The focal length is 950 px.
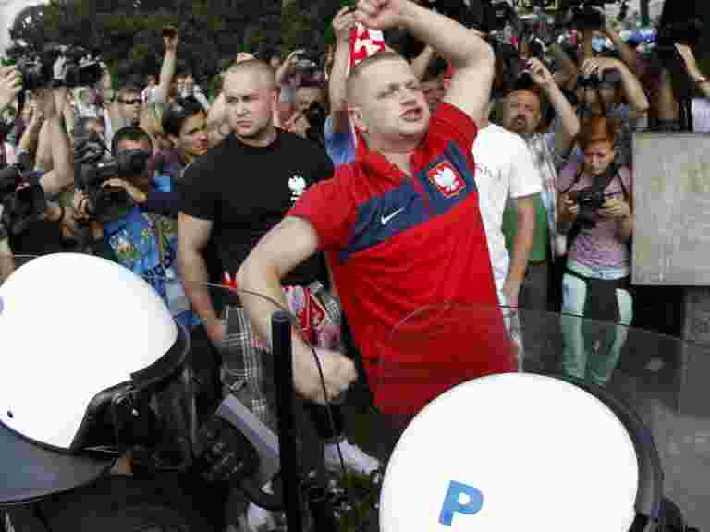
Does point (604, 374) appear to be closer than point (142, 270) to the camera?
Yes

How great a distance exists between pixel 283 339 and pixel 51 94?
141 inches

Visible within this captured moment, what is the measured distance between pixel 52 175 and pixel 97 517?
9.51ft

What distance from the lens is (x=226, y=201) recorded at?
11.7ft

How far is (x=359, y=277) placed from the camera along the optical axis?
8.55 feet

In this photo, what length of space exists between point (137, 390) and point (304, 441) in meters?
0.33

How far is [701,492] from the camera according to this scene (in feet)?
4.43

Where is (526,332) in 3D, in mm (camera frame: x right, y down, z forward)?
(285, 111, 1559)

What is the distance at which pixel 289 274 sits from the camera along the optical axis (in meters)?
2.63

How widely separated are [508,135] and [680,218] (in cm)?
88

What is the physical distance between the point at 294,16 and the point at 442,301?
27735 mm

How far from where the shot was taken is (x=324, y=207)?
2.42m

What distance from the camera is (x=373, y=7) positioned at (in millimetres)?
2686

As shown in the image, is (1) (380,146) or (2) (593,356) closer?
(2) (593,356)

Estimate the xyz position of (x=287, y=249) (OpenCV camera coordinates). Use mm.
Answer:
(-158, -38, 2248)

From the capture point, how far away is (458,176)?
272cm

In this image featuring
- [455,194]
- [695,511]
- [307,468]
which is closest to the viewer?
[695,511]

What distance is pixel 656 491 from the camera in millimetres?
1236

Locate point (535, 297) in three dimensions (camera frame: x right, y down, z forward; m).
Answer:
(0.83, 0.15, 4.33)

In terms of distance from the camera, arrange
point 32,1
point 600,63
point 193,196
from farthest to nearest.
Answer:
1. point 32,1
2. point 600,63
3. point 193,196

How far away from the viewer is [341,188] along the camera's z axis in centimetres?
253

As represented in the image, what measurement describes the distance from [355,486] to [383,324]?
962mm

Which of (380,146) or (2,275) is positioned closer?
(2,275)
